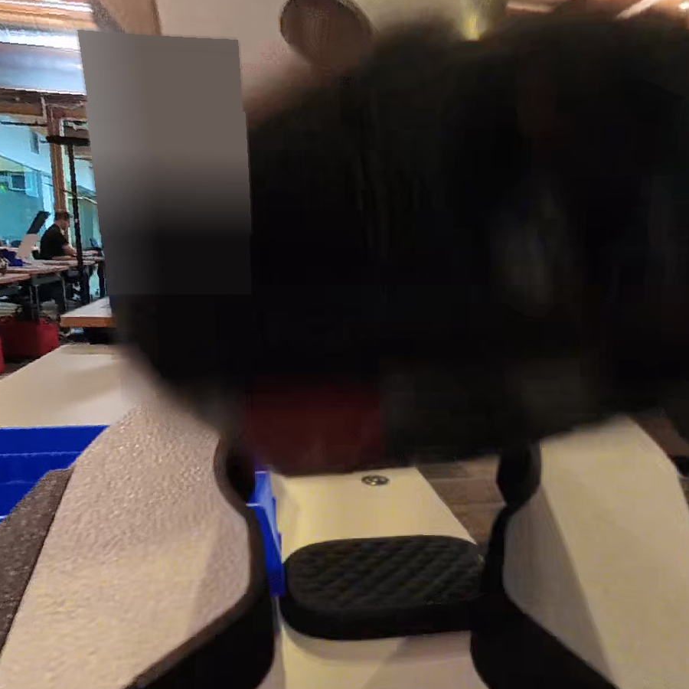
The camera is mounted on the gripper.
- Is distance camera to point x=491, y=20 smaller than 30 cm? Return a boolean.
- True
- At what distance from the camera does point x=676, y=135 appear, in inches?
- 1.9 in.
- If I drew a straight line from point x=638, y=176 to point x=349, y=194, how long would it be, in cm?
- 2.4 cm.
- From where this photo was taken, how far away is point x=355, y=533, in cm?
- 60.6 cm.
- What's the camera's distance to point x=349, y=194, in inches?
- 2.1 in.
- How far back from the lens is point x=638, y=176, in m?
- 0.051 m.
